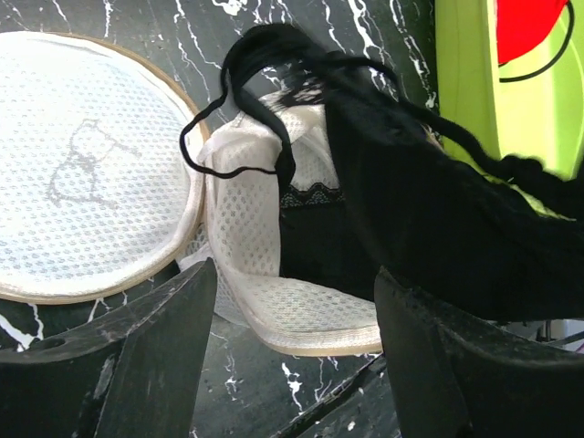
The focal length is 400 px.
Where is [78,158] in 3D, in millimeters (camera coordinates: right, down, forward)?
(-129, -37, 240)

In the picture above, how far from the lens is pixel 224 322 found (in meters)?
0.280

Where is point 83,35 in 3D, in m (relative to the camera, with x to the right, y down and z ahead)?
(-0.131, -0.116, 0.249)

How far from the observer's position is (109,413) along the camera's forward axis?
0.226 feet

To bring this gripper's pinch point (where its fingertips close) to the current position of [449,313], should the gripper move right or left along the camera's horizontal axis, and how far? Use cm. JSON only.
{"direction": "right", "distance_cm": 3.7}

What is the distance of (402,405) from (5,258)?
217mm

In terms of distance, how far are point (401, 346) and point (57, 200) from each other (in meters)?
0.214

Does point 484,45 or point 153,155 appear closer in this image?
point 153,155

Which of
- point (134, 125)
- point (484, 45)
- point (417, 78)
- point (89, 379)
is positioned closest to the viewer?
point (89, 379)

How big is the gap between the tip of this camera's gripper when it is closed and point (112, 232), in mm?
149

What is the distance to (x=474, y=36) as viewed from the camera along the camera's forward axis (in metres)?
0.360

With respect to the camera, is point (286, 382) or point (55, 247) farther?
point (286, 382)

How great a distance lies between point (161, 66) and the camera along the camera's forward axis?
272 millimetres

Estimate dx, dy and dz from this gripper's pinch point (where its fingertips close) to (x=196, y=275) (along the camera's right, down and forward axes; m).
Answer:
(-0.031, -0.002, -0.023)

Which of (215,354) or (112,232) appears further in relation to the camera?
(215,354)

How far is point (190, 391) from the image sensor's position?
0.117m

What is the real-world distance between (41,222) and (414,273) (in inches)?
8.39

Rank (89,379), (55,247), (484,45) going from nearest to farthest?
1. (89,379)
2. (55,247)
3. (484,45)

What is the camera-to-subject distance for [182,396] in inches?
4.35

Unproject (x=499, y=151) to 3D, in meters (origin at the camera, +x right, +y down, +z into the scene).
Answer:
(0.179, -0.058, 0.335)

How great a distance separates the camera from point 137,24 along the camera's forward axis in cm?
26.7

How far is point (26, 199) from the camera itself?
0.225 m

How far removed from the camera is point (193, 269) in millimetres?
132

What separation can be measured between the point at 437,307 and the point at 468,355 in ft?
0.101

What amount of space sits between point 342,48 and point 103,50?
203 millimetres

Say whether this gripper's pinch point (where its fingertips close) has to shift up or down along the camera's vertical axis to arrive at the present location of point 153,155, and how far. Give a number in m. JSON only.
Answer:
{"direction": "up", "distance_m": 0.062}

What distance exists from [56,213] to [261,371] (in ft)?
0.570
